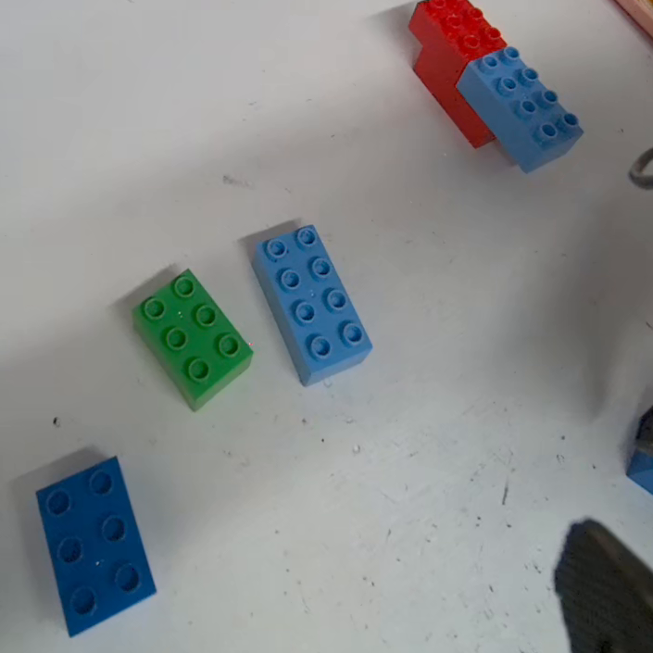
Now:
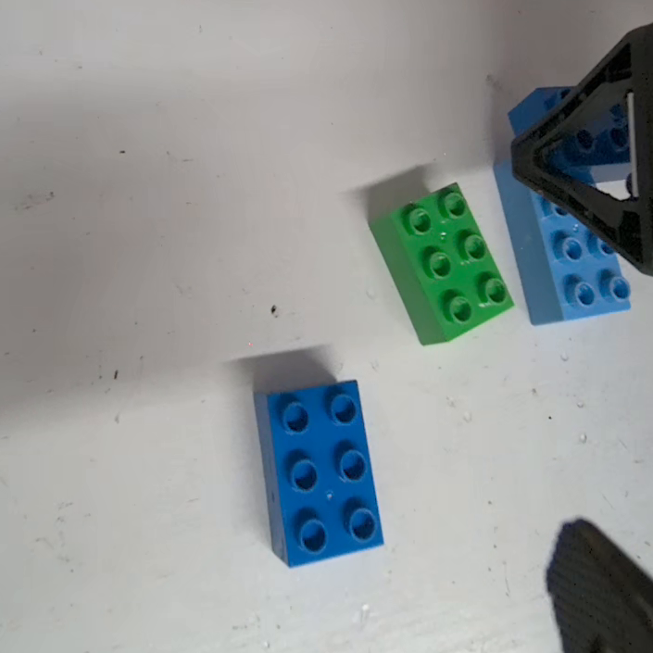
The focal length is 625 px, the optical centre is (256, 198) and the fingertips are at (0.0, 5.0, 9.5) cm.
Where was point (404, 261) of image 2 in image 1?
[157, 346]
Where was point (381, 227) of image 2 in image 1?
[138, 325]
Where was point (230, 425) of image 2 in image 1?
[22, 531]
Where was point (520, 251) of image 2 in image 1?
[278, 319]
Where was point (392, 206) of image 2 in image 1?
[136, 304]
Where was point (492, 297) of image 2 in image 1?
[228, 352]
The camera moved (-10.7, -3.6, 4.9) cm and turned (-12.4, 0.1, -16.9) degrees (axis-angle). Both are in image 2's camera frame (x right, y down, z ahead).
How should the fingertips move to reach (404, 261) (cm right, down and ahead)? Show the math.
Match in image 1: (157, 346)
Lens distortion: small
With the camera's turn undone = (157, 346) rotated by (12.4, -0.1, 16.9) degrees = (140, 176)
Disparity in x = 140 - 404 = -264 px
Pixels from centre = 140 - 256 = -116 px
Depth = (focal length * move right - pixels from centre * move ahead) / disparity = (625 * (-10.7) - (-116) * 4.9) / (-264) = (-6687.5 - (-568.4)) / (-264) = -6119.1 / (-264) = 23.2 cm
Right of the camera = (x - centre x) * depth / focal length = (404 - 256) * 23.2 / 625 = 5.5 cm
Down from the camera = (y - centre y) * depth / focal length = (261 - 198) * 23.2 / 625 = 2.3 cm
Offset = (right, down, depth) - fingertips = (5.5, 2.3, 23.2) - (0.0, 5.0, 9.5) = (5.5, -2.7, 13.7) cm
Between the fingers? no
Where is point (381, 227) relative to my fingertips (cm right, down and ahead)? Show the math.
Match in image 1: (138, 325)
Lens distortion: small
With the camera's turn undone = (138, 325) rotated by (12.4, -0.1, 16.9) degrees = (127, 151)
Disparity in x = 127 - 381 = -254 px
Pixels from centre = 127 - 256 = -129 px
Depth = (focal length * move right - pixels from centre * move ahead) / disparity = (625 * (-10.7) - (-129) * 4.9) / (-254) = (-6687.5 - (-632.1)) / (-254) = -6055.4 / (-254) = 23.8 cm
Right of the camera = (x - centre x) * depth / focal length = (381 - 256) * 23.8 / 625 = 4.8 cm
Down from the camera = (y - centre y) * depth / focal length = (227 - 198) * 23.8 / 625 = 1.1 cm
Offset = (right, down, depth) - fingertips = (4.8, 1.1, 23.8) - (0.0, 5.0, 9.5) = (4.8, -3.9, 14.3) cm
Between the fingers? no
